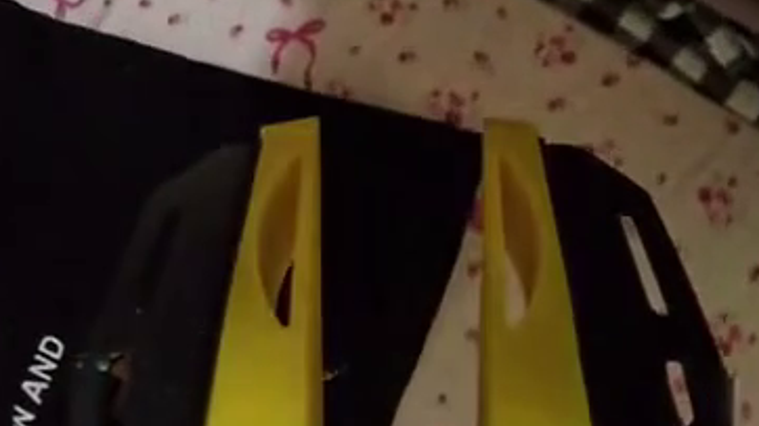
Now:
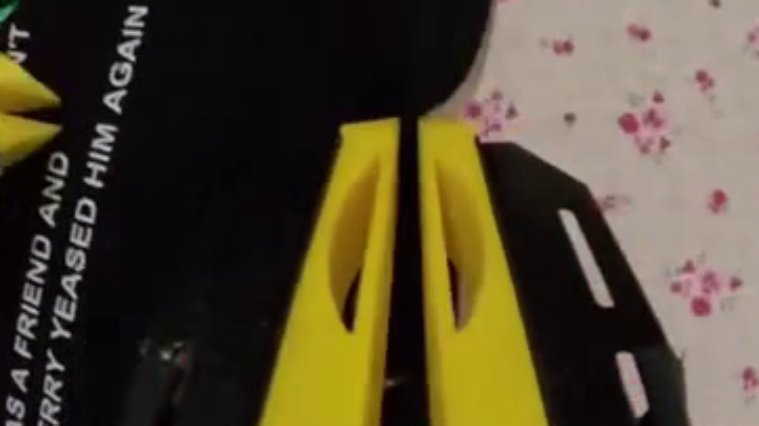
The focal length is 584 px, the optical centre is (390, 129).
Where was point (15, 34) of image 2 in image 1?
out of view
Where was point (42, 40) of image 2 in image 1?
out of view
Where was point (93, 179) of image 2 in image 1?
out of view
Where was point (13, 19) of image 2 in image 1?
out of view
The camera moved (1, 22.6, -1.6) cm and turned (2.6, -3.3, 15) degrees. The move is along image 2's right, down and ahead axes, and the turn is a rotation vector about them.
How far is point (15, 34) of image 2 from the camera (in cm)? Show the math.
Same point in image 1: out of view, so can't triangulate
Depth ≈ 26.3 cm
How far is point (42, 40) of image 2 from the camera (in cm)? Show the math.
Same point in image 1: out of view, so can't triangulate
Depth ≈ 25.5 cm
